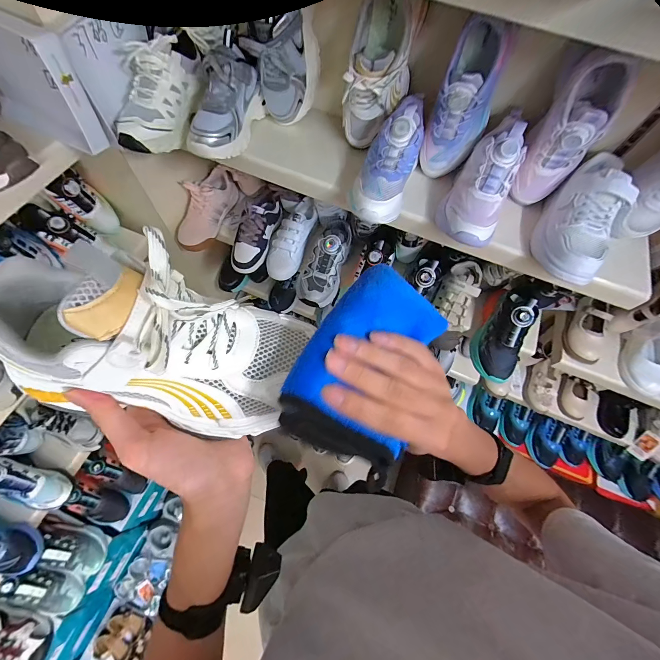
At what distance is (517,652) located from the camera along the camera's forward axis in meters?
0.216

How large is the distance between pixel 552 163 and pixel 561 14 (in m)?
0.241

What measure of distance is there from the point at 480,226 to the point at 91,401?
1.708ft

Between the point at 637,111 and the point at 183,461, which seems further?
the point at 637,111

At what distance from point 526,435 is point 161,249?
4.402 ft

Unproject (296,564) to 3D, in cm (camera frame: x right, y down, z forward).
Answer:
(-5.2, 36.2, 46.4)

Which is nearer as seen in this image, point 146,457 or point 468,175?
point 146,457

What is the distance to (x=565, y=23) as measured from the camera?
279mm

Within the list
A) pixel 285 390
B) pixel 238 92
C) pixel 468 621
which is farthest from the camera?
pixel 238 92

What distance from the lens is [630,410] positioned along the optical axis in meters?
0.925

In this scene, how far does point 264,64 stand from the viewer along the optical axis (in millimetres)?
520

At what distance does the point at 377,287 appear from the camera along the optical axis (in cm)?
23.8

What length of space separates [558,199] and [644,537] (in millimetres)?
1350

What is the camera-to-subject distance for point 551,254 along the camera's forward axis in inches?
18.70

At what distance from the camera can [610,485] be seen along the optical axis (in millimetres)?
1092

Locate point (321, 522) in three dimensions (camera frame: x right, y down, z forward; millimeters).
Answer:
(-14, 328, 512)

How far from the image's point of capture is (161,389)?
0.680 feet

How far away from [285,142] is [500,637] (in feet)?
2.489

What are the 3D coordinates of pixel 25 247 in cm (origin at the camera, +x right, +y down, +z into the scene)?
(-62.5, -16.9, 61.7)

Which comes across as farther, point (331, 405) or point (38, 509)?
point (38, 509)

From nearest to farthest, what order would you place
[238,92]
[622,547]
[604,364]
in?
1. [622,547]
2. [238,92]
3. [604,364]

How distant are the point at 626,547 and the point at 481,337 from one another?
46.5 cm

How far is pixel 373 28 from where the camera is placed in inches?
18.21
